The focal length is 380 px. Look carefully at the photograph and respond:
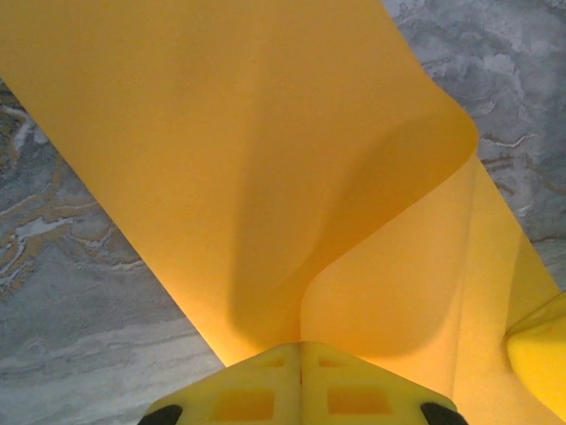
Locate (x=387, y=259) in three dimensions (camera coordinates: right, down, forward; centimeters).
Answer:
(3.0, 1.3, 10.9)

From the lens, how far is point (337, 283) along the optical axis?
0.105m

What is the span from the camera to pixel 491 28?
0.126 meters

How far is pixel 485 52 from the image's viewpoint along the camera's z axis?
125 mm

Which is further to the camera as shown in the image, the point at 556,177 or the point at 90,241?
the point at 556,177

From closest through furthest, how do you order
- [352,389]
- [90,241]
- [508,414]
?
1. [352,389]
2. [90,241]
3. [508,414]

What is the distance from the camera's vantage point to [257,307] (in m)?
0.099

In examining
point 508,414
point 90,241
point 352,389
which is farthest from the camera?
point 508,414

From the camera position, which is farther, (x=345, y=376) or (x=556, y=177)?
(x=556, y=177)

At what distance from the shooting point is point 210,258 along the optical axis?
0.321 feet

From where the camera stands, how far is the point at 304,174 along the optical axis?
0.345 ft

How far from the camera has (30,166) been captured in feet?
0.292

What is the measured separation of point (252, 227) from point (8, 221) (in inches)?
2.20

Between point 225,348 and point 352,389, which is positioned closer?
point 352,389

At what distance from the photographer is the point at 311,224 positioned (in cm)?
10.5

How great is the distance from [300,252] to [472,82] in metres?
0.080

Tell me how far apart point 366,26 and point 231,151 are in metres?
0.056

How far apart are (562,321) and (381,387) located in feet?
0.230

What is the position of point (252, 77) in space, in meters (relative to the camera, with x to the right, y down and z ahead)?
(-0.008, -0.036, 0.103)

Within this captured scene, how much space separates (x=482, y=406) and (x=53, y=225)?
5.23 inches

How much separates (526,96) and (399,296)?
3.26 inches

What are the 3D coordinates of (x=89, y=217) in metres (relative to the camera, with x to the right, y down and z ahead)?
(-0.046, 0.001, 0.092)

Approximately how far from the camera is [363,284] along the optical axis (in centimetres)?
10.7
